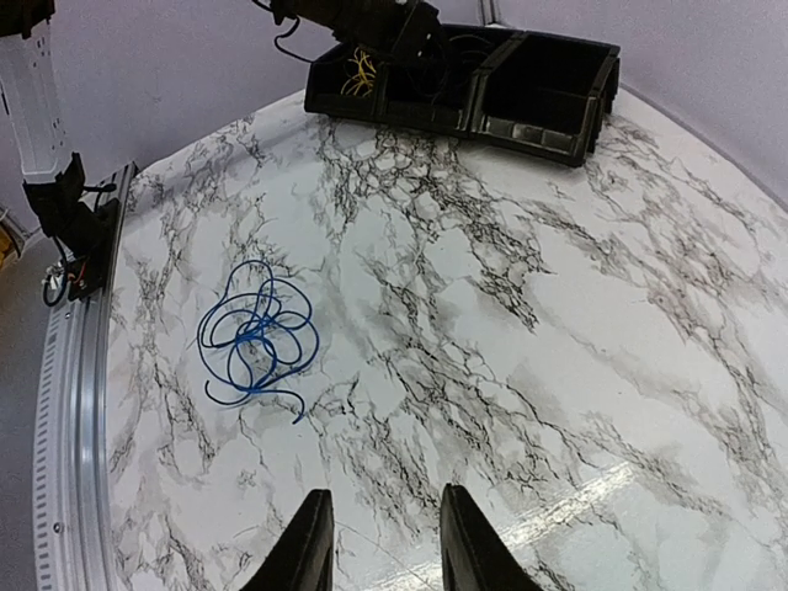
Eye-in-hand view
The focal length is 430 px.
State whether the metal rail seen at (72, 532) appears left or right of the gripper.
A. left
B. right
A.
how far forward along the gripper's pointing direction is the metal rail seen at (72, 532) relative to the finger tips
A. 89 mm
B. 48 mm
A.
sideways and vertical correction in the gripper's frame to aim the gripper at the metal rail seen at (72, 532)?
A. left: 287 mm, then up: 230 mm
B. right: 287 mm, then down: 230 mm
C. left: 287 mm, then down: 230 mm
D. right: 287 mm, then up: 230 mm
C.
